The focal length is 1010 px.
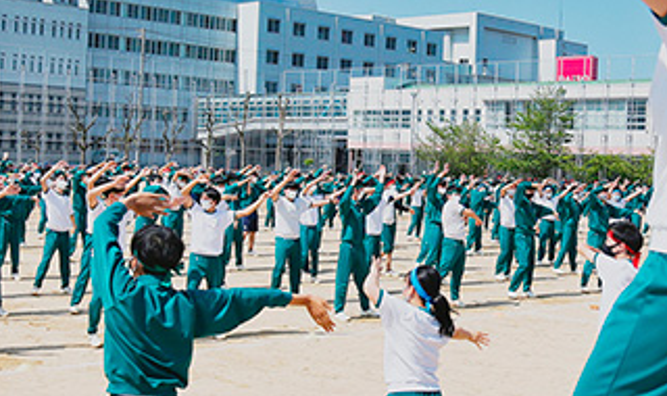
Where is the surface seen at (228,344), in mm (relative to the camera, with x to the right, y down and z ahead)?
(-1337, 1880, 12911)

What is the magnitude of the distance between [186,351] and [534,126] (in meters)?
46.9

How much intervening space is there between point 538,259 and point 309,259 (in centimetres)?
698

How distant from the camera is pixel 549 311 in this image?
16910mm

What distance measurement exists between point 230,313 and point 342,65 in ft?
244

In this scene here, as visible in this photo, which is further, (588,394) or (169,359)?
(169,359)

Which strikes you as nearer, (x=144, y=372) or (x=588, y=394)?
(x=588, y=394)

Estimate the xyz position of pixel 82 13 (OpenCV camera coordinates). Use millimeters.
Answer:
(-16089, -11832, 65978)

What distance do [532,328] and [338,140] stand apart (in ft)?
156

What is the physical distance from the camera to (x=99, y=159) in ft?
208

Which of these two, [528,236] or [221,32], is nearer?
[528,236]

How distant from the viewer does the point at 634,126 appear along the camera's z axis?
5000 centimetres

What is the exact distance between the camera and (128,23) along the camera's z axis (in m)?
69.2

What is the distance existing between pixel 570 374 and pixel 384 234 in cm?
941

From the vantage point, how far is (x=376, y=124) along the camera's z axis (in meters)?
59.6

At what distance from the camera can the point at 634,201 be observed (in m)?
26.4

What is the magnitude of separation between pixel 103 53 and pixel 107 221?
214 feet

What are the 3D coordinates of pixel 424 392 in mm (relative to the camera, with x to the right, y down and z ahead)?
(556, 1191, 6109)

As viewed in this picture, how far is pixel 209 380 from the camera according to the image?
10.6 meters

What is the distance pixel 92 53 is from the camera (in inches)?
2654

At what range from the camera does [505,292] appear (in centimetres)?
1917

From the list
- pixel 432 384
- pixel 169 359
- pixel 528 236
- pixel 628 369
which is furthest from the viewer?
pixel 528 236

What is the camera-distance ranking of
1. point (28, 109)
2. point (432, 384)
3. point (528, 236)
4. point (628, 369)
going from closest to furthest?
1. point (628, 369)
2. point (432, 384)
3. point (528, 236)
4. point (28, 109)
